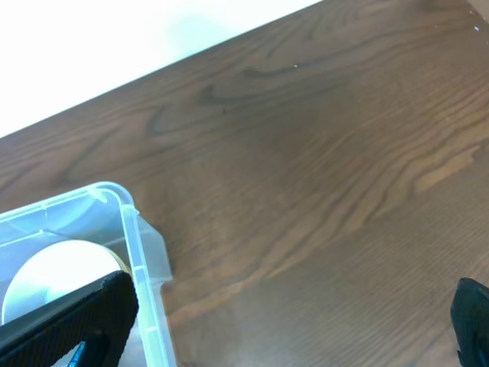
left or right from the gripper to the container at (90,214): left
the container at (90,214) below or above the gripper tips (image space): above
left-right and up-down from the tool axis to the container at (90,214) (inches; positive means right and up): [-7.7, -3.6]
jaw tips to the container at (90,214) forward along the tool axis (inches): 8.1
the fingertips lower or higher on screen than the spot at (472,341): higher
